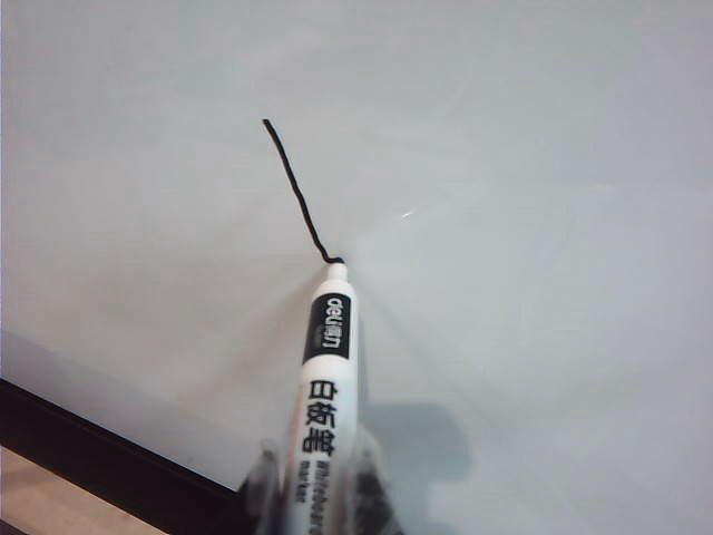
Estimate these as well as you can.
Comparing how far pixel column 337, row 455 and pixel column 183, row 450 are from the camera, the nearer is pixel column 337, row 455.
Looking at pixel column 506, row 463 and pixel column 54, row 503, what sits nearer the lens is pixel column 506, row 463.
Pixel column 198, row 440 has a depth from the camera of 27.8 centimeters.
